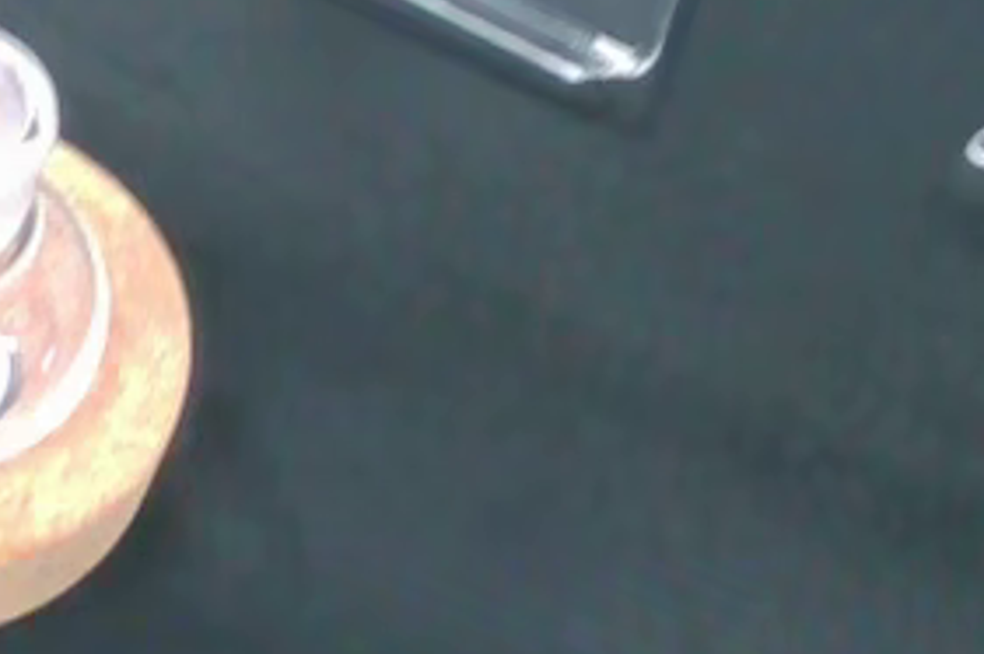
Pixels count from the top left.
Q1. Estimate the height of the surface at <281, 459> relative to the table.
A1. 0.000 m

